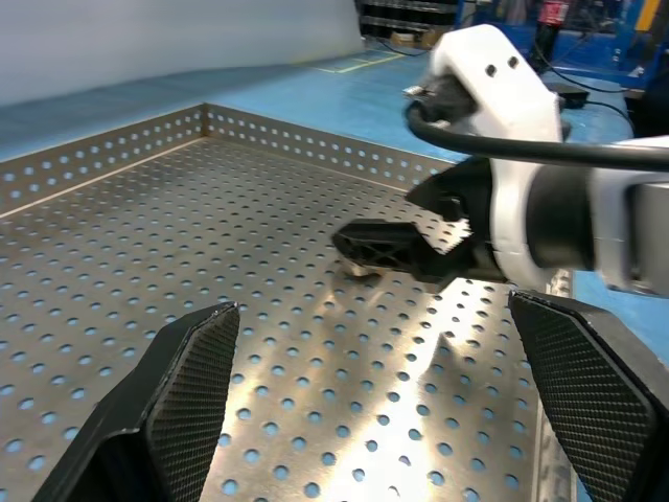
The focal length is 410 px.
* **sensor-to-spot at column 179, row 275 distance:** 10.4 inches
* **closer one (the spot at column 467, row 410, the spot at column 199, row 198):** The spot at column 467, row 410
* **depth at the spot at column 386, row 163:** 15.7 inches
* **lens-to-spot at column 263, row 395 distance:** 7.8 inches
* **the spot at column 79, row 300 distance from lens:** 9.3 inches
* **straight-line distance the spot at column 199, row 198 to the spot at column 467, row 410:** 10.3 inches
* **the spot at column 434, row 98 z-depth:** 6.6 inches
